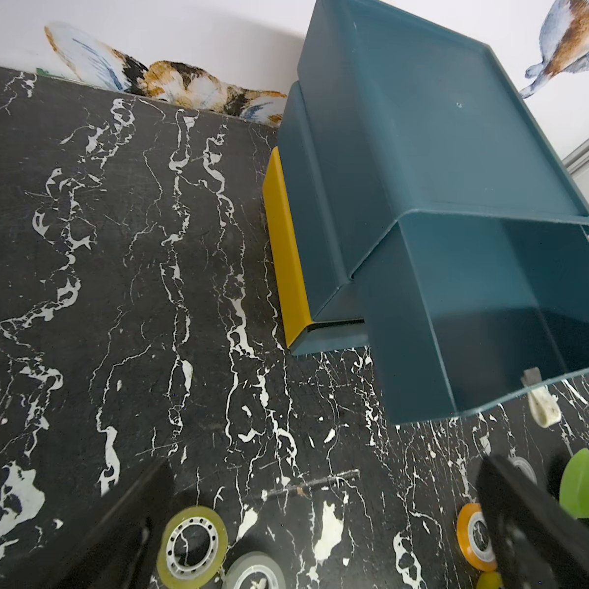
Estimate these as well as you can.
> What lateral correction lines the TCP up with the teal drawer near x=505, y=306? Answer in centimeters. Leave out the unit. Positive means right.
+14.7
> Is the yellow tier near x=285, y=244 left or right of the robot hand?
left
> Still short of the yellow tier near x=285, y=244 after the jaws advance 50cm straight ahead? Return a boolean.
false
> If we only count the gripper's forward direction, how far is the teal drawer near x=505, y=306 from the fingertips? Answer in centimeters. Leave out the unit.
17.4
